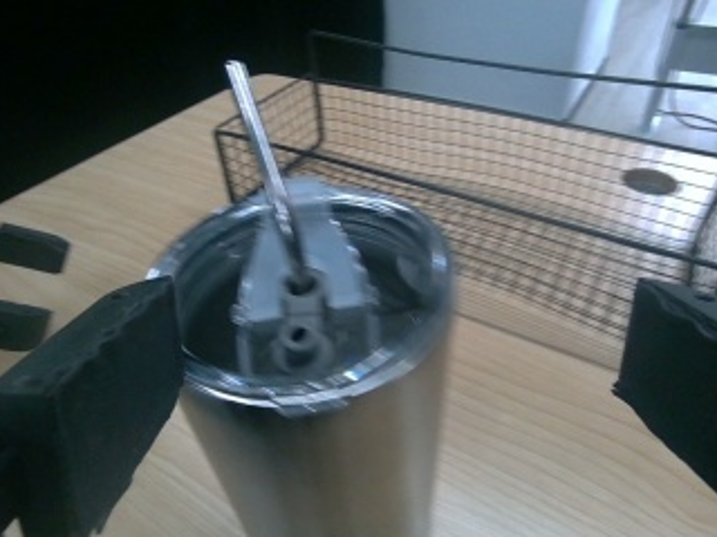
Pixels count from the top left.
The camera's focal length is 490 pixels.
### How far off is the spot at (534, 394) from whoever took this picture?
Maybe 11.4 in.

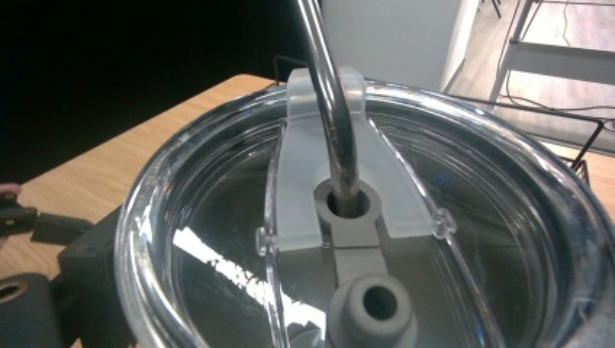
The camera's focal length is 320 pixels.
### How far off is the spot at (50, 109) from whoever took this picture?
Maybe 41.1 in.

